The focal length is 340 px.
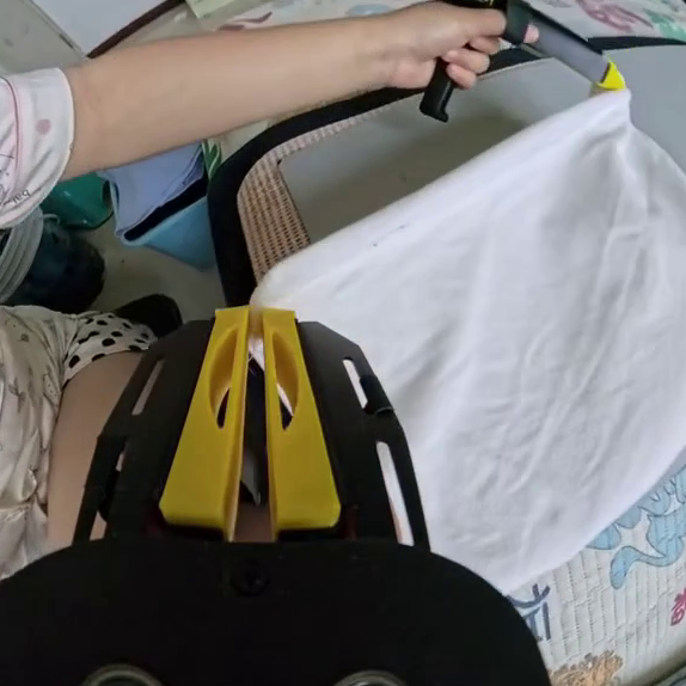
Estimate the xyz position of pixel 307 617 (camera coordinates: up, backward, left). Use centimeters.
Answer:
(-4.3, -4.3, 0.3)

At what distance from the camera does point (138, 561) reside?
1.65 inches

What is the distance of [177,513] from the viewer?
0.056 metres

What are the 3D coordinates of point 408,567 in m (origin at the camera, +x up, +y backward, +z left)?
(-0.038, -0.052, -0.013)

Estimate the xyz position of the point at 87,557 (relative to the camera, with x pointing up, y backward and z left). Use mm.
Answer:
(-38, -39, 40)

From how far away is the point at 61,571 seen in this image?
35 mm

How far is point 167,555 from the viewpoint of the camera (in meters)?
0.044

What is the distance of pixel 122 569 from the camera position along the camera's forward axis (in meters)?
0.040

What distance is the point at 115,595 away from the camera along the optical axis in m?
0.036

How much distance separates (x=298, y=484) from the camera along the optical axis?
6.8cm

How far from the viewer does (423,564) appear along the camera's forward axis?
5.3 centimetres

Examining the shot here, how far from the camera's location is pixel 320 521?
0.063 metres
